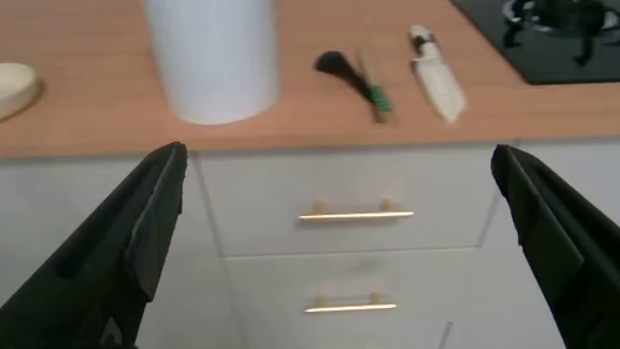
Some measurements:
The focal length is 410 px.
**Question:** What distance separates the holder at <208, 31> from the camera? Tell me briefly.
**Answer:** That's 39.3 cm.

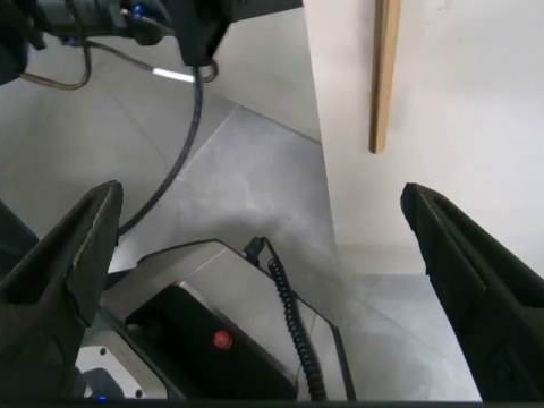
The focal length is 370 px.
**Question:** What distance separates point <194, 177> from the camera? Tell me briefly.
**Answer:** That's 98.6 cm.

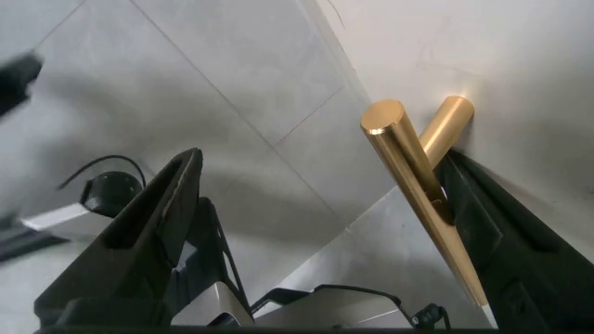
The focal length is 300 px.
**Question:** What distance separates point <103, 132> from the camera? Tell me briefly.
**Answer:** That's 54.4 cm.

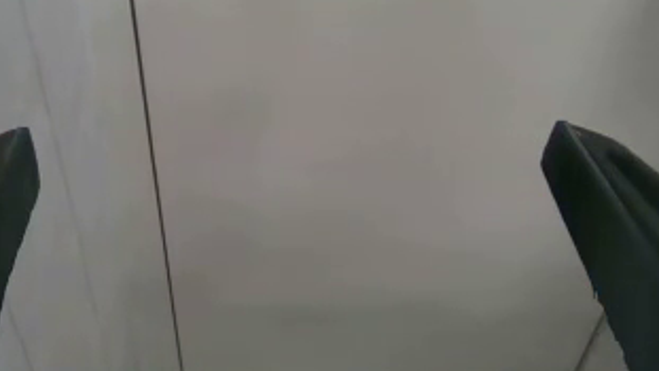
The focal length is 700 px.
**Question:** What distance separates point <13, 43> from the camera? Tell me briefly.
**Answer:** That's 29.2 cm.

